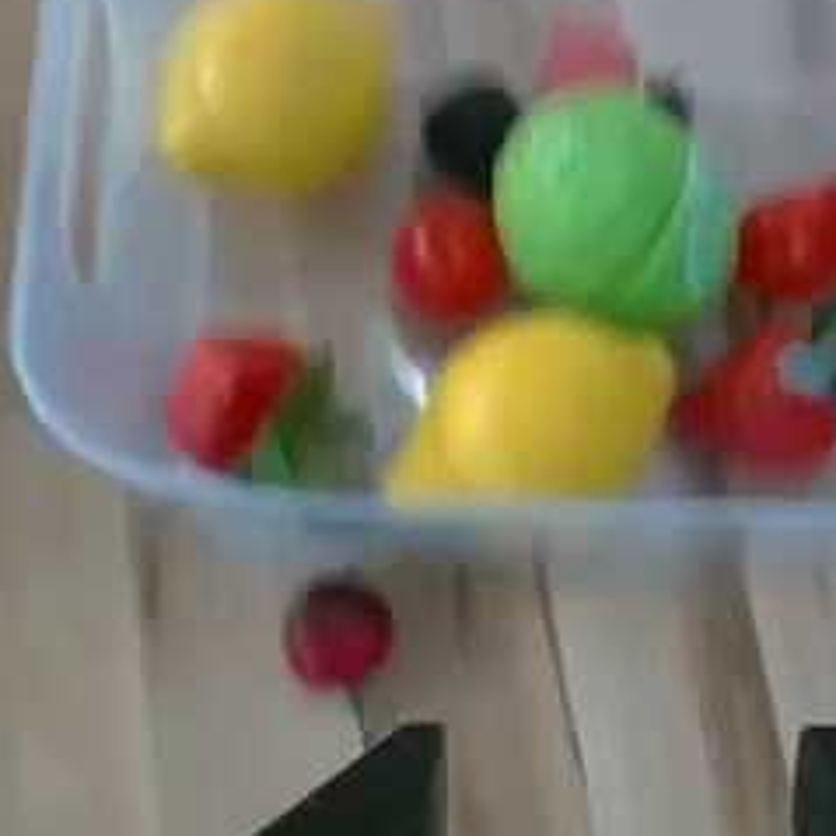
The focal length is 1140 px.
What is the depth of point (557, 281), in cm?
22.6
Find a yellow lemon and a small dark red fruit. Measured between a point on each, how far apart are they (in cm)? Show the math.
Yellow lemon: at (278, 50), depth ~ 22.5 cm
Small dark red fruit: at (341, 617), depth ~ 22.2 cm
Gap across the image ~ 11.4 cm
Depth gap = 22.5 - 22.2 = 0.3 cm
Total distance = sqrt(gap across the image**2 + depth gap**2) = sqrt(11.4**2 + 0.3**2) = 11.4 cm
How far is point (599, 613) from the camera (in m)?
0.246
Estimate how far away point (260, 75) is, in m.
0.224
